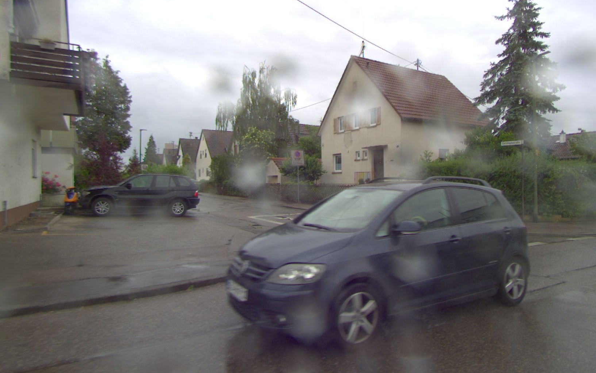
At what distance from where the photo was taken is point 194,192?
15667 millimetres

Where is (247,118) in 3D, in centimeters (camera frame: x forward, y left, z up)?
(3691, 521, 675)

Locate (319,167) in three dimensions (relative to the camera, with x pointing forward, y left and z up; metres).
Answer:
(27.62, -1.67, 1.38)

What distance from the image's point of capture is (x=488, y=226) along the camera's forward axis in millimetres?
4434

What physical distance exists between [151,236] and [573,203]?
16.2 m

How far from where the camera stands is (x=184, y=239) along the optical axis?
857cm

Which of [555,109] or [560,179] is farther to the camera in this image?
[555,109]

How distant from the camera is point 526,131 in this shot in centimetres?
1617

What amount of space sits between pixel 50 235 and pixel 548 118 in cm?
1937

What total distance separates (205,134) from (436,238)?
183 feet

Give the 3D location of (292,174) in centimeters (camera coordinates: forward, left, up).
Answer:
(2647, 41, 83)

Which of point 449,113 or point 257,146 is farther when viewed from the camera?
point 257,146

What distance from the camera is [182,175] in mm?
15547

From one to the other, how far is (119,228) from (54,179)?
1096 cm

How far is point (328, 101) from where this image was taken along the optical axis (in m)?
27.5

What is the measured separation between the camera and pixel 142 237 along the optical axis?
8.57 meters

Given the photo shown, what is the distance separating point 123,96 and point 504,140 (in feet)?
93.7

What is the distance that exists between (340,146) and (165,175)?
14.1 metres

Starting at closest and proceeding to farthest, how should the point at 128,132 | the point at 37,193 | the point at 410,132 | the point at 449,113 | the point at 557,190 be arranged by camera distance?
the point at 557,190
the point at 37,193
the point at 410,132
the point at 449,113
the point at 128,132

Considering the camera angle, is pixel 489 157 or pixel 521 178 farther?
pixel 489 157

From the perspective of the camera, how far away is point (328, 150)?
2807 cm

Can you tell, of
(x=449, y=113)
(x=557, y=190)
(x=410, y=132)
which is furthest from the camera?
(x=449, y=113)

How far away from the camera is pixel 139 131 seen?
33524 millimetres
